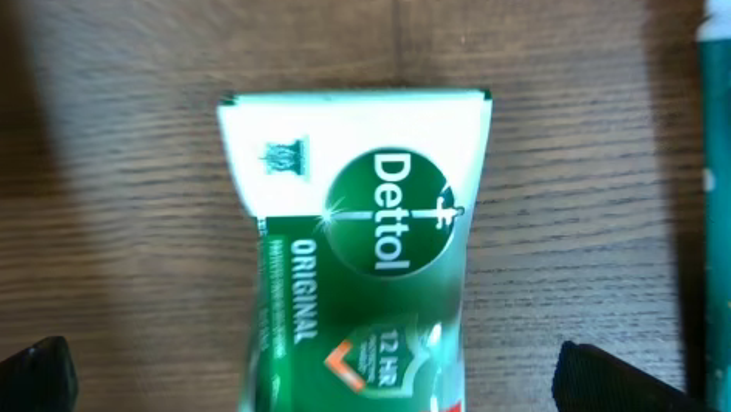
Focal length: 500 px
Give the depth of the spot at (595, 305) relative to the camera. Roughly is fine. 0.15 m
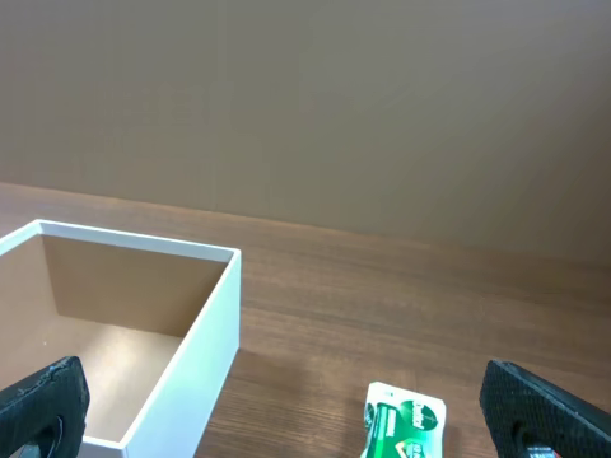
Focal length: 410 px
Give the depth of the spot at (415, 187) relative to the camera. Roughly is fine. 0.60 m
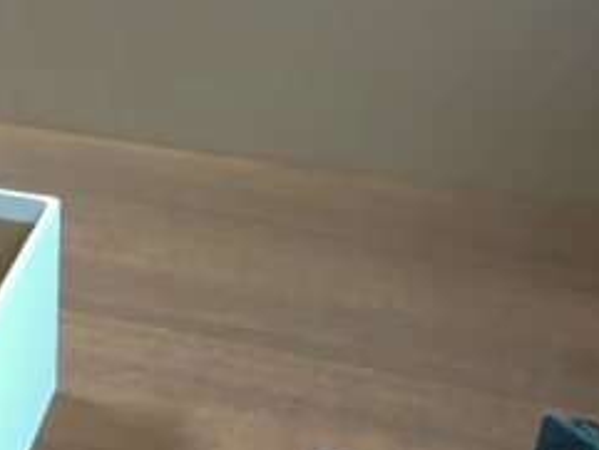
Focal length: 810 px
Give the depth of the spot at (597, 341) relative to the camera. Roughly is fine. 0.49 m
